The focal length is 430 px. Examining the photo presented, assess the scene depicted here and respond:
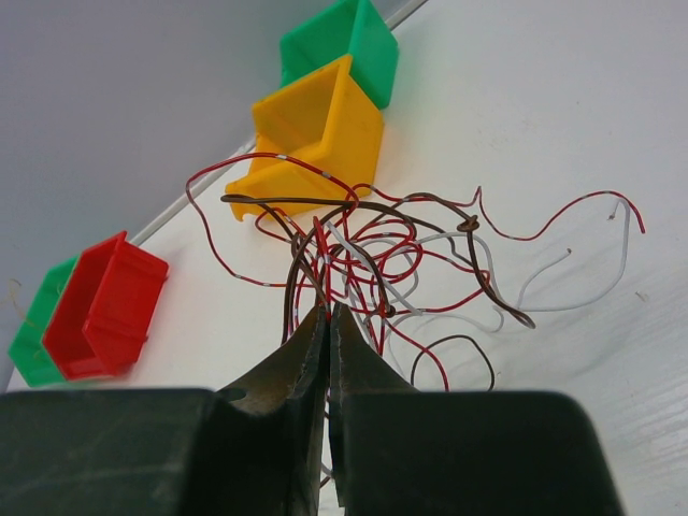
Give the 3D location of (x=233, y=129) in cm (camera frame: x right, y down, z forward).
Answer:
(-17.1, -20.0, 64.3)

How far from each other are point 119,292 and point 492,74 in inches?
18.85

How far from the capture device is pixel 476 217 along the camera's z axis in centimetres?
31.5

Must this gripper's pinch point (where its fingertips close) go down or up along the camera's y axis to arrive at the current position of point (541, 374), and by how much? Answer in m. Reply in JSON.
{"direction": "down", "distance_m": 0.048}

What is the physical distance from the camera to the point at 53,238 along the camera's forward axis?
714 millimetres

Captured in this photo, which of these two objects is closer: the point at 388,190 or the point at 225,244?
the point at 388,190

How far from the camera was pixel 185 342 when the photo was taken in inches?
19.29

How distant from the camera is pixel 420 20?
0.512 meters

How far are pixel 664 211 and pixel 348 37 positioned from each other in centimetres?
40.0

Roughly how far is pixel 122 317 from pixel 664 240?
53.6cm

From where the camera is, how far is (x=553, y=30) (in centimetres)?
37.4

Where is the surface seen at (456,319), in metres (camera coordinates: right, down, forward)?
(0.077, 0.041, 0.298)

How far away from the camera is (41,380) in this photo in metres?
0.580

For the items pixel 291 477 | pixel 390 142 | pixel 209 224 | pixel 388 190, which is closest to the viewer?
pixel 291 477

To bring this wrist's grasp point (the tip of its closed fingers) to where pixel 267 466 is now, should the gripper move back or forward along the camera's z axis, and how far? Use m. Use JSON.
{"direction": "back", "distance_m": 0.096}

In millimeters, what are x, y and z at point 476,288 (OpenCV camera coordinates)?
(92, 19, 300)

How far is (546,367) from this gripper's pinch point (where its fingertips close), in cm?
16.4

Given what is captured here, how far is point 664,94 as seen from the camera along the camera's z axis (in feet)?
0.931

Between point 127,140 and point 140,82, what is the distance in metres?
0.094

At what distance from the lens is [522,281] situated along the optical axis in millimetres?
282

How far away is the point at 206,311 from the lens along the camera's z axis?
1.616 feet

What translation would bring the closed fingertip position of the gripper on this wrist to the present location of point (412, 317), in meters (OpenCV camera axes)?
(0.055, 0.024, 0.172)

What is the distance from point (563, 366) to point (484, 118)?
0.227m

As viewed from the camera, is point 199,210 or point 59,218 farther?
point 59,218

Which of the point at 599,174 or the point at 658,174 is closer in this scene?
the point at 658,174

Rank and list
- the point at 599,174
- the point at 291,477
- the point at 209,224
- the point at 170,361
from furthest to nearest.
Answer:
1. the point at 209,224
2. the point at 170,361
3. the point at 599,174
4. the point at 291,477

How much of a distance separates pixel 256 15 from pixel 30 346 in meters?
0.563
